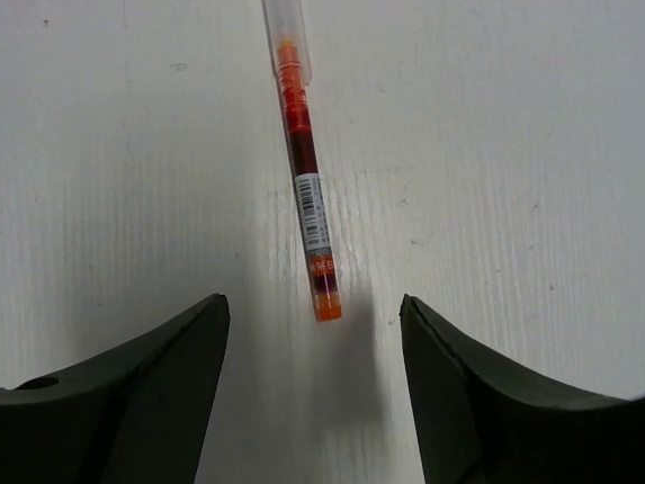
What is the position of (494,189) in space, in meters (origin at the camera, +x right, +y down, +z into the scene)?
(0.076, -0.023, 0.194)

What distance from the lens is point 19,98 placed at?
0.560 feet

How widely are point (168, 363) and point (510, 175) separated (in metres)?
0.165

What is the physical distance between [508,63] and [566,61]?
0.030m

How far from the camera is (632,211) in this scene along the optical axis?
0.203 meters

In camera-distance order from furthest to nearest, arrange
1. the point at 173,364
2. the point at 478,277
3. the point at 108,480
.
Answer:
1. the point at 478,277
2. the point at 173,364
3. the point at 108,480

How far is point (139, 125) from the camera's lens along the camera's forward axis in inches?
6.92

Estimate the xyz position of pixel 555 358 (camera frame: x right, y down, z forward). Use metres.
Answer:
(0.104, 0.052, 0.191)

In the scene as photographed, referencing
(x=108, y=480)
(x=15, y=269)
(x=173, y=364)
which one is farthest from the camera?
(x=15, y=269)

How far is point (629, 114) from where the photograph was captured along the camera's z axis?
20.8 centimetres

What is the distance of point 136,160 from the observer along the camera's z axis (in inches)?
6.86

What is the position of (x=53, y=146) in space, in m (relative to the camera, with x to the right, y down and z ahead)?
(-0.103, -0.036, 0.171)

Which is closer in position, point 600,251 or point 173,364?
point 173,364

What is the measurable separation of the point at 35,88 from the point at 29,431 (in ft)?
0.535

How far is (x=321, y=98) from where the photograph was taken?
187mm

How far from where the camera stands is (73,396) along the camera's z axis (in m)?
0.066

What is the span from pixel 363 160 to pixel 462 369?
11.8 centimetres

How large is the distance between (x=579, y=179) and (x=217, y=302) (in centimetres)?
17.0

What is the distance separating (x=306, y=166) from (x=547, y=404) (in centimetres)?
13.3

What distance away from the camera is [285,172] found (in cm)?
18.2

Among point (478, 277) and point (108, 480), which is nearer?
point (108, 480)

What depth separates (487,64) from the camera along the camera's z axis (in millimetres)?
199

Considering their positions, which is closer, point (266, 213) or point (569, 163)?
point (266, 213)
